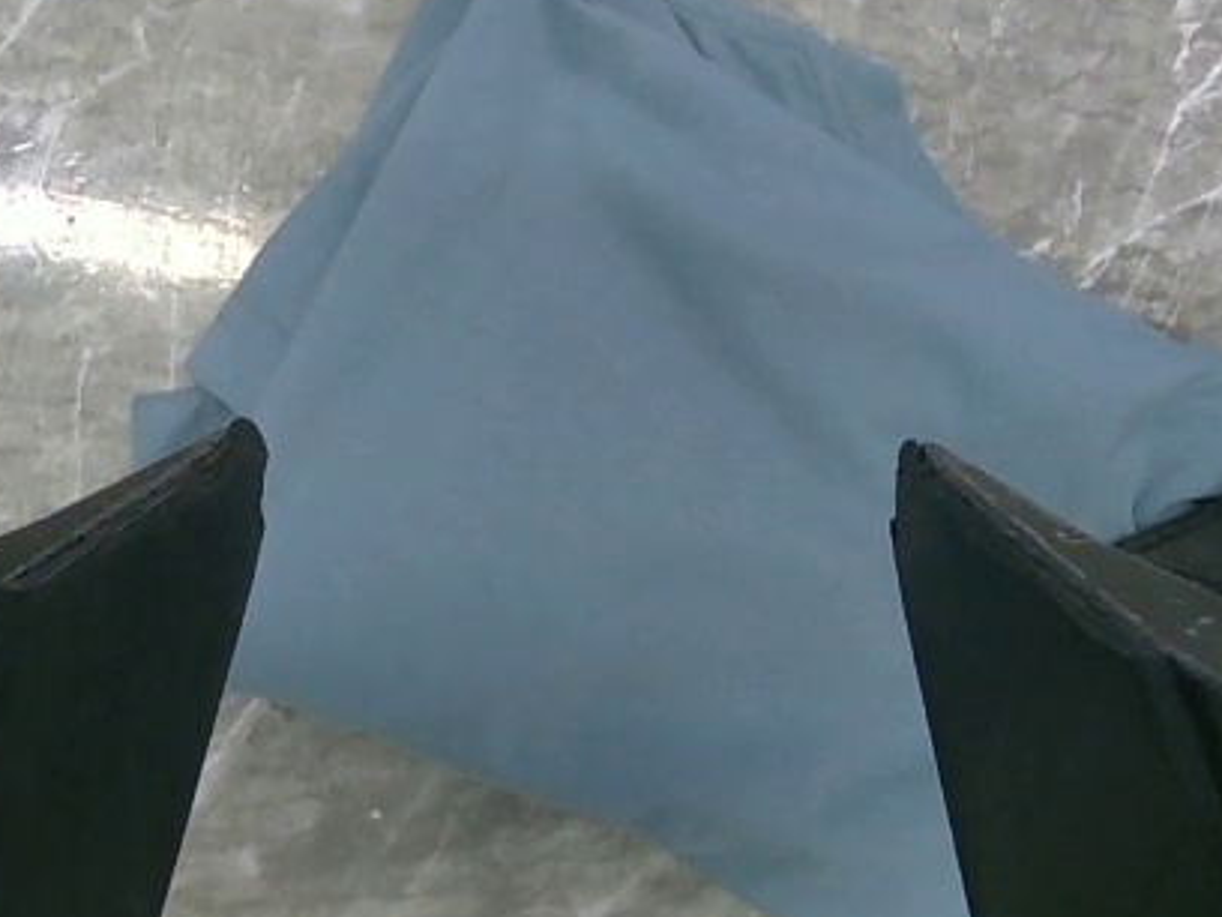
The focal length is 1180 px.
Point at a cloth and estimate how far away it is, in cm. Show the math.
Position in the image: (582, 361)
Edges: (504, 784), (903, 101)
Apparent size = √((903 - 504)² + (784 - 101)²) = 791 px
Physical size ≈ 23.9 cm
Distance from the camera = focal length × physical size / apparent size = 1180 × 23.9 / 791 = 35.7 cm
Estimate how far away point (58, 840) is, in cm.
9.7
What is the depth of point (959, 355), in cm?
35.4
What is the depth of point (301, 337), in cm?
31.5
